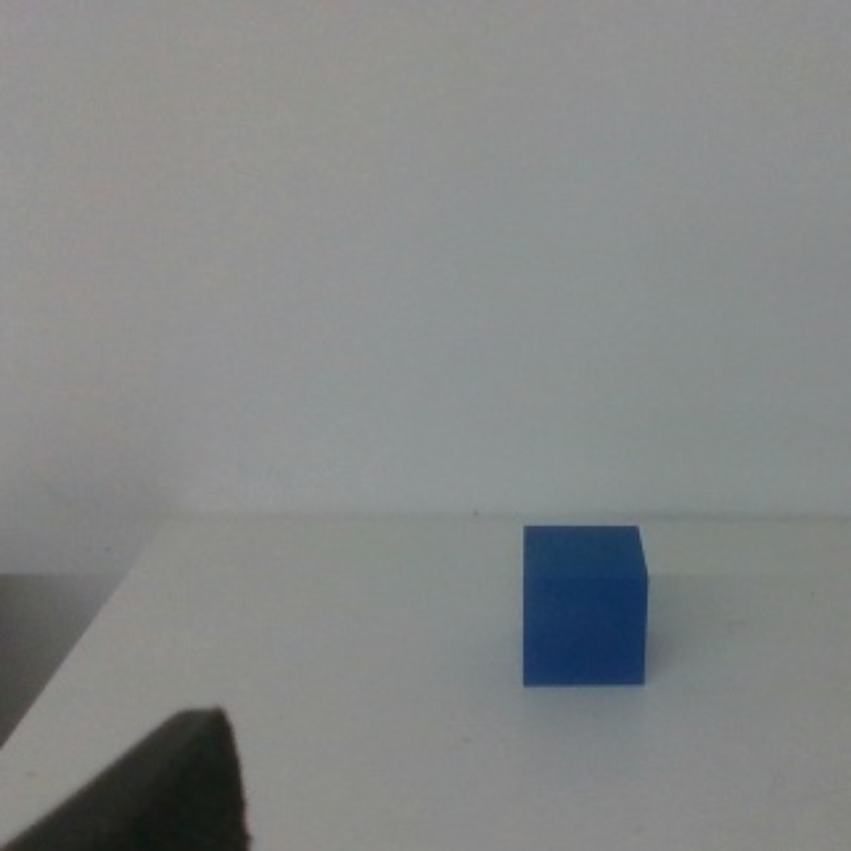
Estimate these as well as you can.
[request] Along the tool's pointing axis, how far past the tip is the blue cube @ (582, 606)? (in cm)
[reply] 32.4
